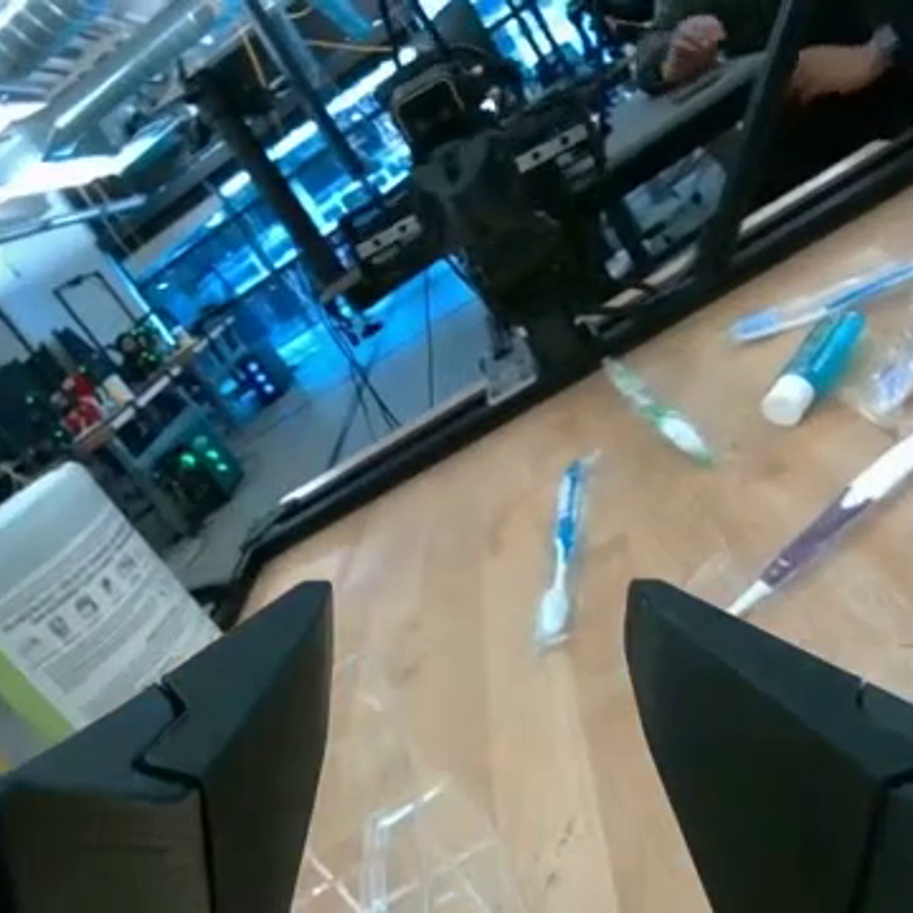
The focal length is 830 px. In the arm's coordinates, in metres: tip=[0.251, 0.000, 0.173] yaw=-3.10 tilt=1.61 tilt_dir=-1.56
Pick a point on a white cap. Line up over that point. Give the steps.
White cap: at (789, 396)
Where the gripper would land: below the picture
Gap right in the picture ≈ 0.147 m
Gap up in the picture ≈ 0.357 m
Picture right, in the arm's axes = (cos(yaw), sin(yaw)) = (cos(-3.10), sin(-3.10)) = (-0.999, -0.042)
Picture up, in the arm's axes = (-sin(yaw), cos(yaw)) = (0.042, -0.999)
Move = gap right × picture right + gap up × picture up = 0.147 × (-0.999, -0.042) + 0.357 × (0.042, -0.999) = (-0.132, -0.363) m
Target = tip + move = (0.251, 0.000) + (-0.132, -0.363) = (0.119, -0.363) m
Length of the move = √((-0.132)² + (-0.363)²) = 0.386 m
Lined up before the move (within 0.02 m)? 0.386 ≥ 0.02, so no
